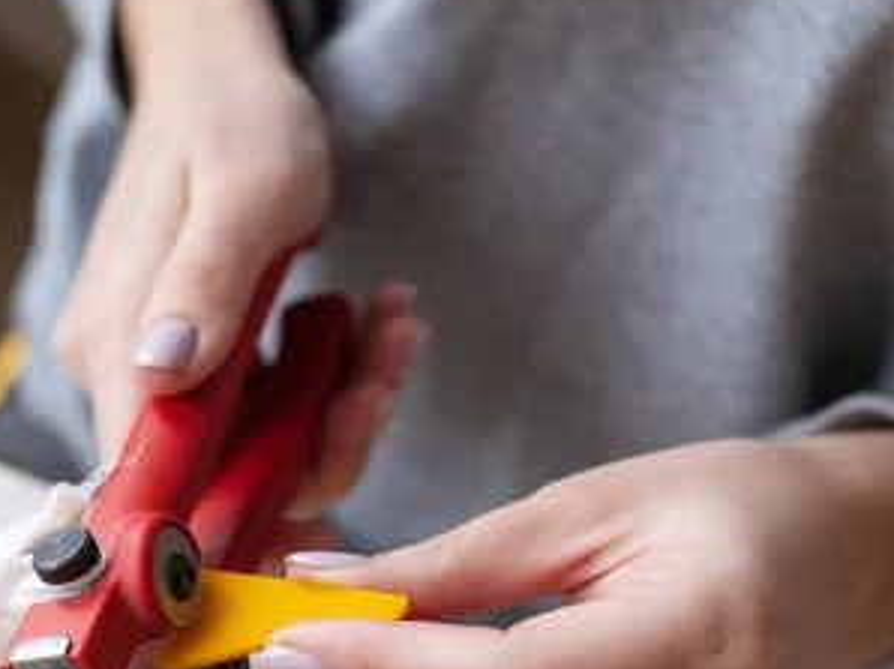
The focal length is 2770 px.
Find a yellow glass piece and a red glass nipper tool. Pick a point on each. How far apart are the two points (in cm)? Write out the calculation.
Yellow glass piece: pixel (262, 616), depth ≈ 63.4 cm
Red glass nipper tool: pixel (175, 568), depth ≈ 62.1 cm
Difference in the image plane ≈ 2.2 cm
Depth difference = 63.4 - 62.1 = 1.3 cm
Total distance = √(difference in the image plane² + depth difference²) = √(2.2² + 1.3²) = 2.6 cm
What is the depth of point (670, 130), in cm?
80.0
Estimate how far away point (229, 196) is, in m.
0.720
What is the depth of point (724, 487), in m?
0.687
